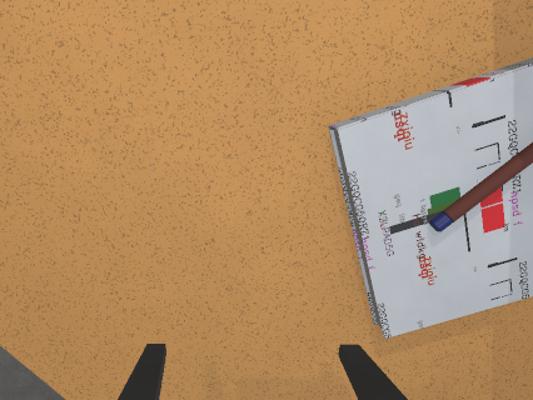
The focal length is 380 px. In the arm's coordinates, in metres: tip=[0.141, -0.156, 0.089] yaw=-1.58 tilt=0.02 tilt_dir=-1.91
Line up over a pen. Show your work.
Pen: pixel (503, 174)
Spot straight below the gripper: (232, 245)
Error right in the image ≈ 0.144 m
Error up in the image ≈ 0.051 m
Image right, in the arm's axes = (cos(yaw), sin(yaw)) = (cos(-1.58), sin(-1.58)) = (-0.009, -1.000)
Image up, in the arm's axes = (-sin(yaw), cos(yaw)) = (1.000, -0.009)
Move = error right × image right + error up × image up = 0.144 × (-0.009, -1.000) + 0.051 × (1.000, -0.009) = (0.050, -0.144) m
New position = tip + move = (0.141, -0.156) + (0.050, -0.144) = (0.191, -0.300) m
Distance to move = √(0.050² + (-0.144)²) = 0.152 m
Lined up before moving (within 0.02 m)? 0.152 ≥ 0.02, so no
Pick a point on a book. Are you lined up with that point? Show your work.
Book: pixel (457, 153)
Spot straight below the gripper: (232, 245)
Error right in the image ≈ 0.121 m
Error up in the image ≈ 0.062 m
Image right, in the arm's axes = (cos(yaw), sin(yaw)) = (cos(-1.58), sin(-1.58)) = (-0.009, -1.000)
Image up, in the arm's axes = (-sin(yaw), cos(yaw)) = (1.000, -0.009)
Move = error right × image right + error up × image up = 0.121 × (-0.009, -1.000) + 0.062 × (1.000, -0.009) = (0.061, -0.122) m
New position = tip + move = (0.141, -0.156) + (0.061, -0.122) = (0.202, -0.278) m
Distance to move = √(0.061² + (-0.122)²) = 0.136 m
Lined up (within 0.02 m)? 0.136 ≥ 0.02, so no
